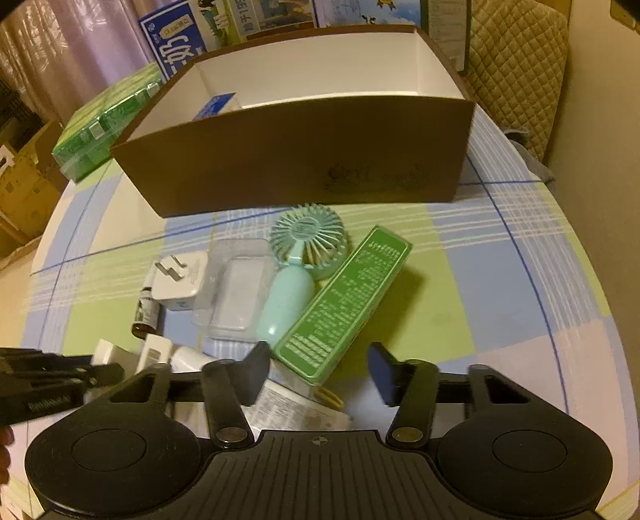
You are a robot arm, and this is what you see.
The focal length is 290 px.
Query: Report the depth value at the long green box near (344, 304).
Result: 15.6 centimetres
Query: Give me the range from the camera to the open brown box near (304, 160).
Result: 24.7 centimetres
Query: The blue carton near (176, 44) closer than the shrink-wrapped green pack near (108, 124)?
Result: Yes
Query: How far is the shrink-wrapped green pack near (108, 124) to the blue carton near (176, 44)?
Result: 19.2 centimetres
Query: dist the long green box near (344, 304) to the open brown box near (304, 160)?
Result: 14.9 centimetres
